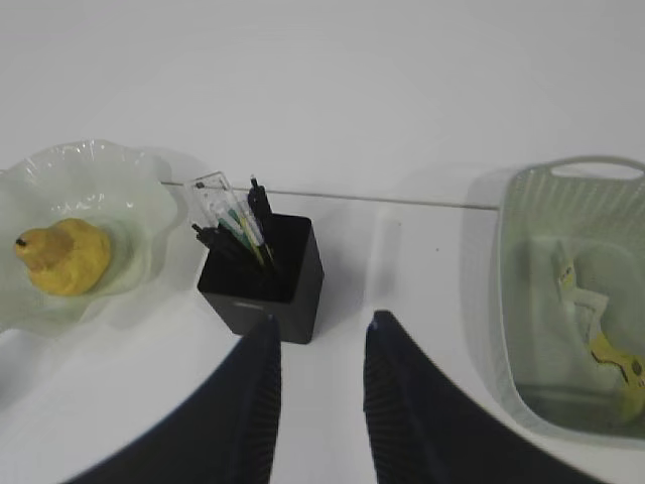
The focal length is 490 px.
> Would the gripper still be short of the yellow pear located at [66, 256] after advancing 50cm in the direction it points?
No
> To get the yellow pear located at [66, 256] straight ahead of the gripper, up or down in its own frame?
Down
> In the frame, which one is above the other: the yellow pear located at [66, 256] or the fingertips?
The yellow pear located at [66, 256]
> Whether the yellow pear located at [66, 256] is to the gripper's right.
No
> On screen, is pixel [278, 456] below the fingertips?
Yes
